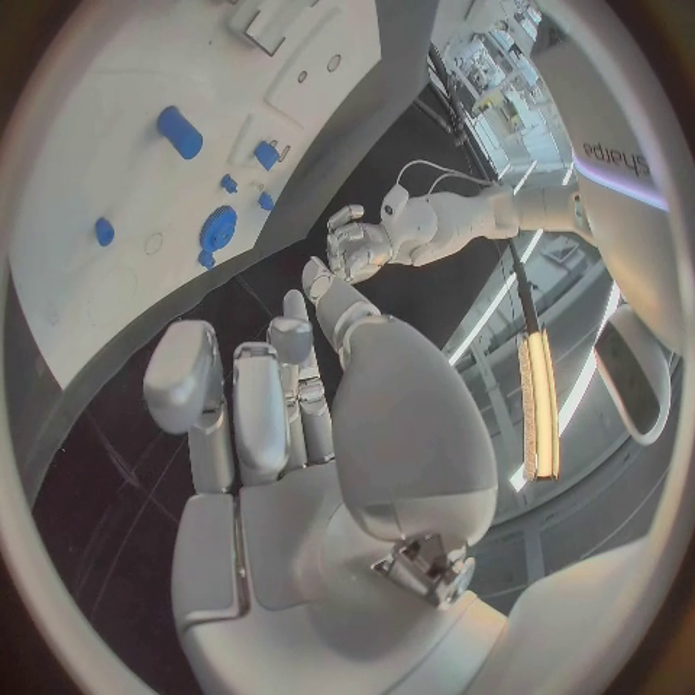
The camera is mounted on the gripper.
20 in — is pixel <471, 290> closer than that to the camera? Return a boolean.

false

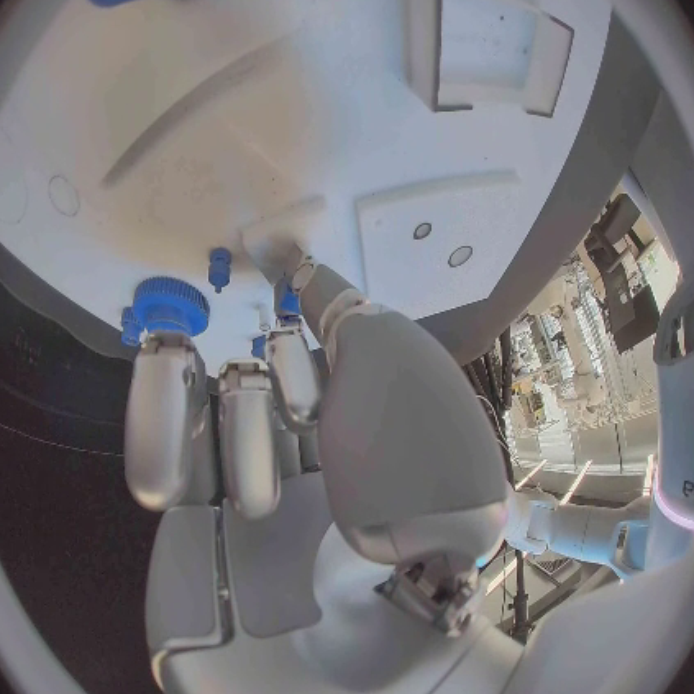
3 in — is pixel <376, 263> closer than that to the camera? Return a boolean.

false

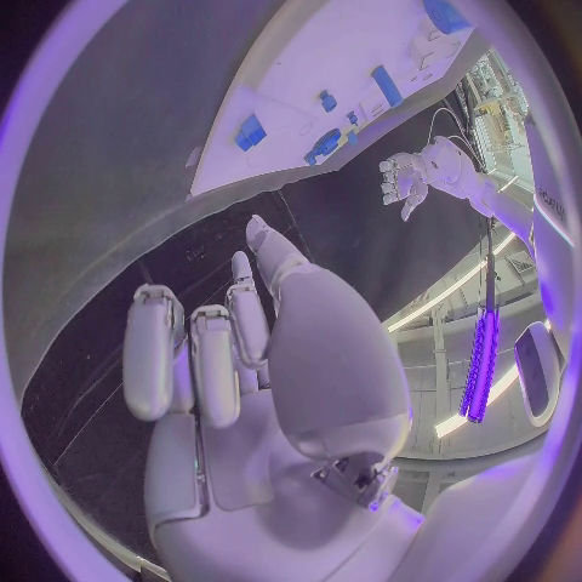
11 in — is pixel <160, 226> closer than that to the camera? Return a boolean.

true

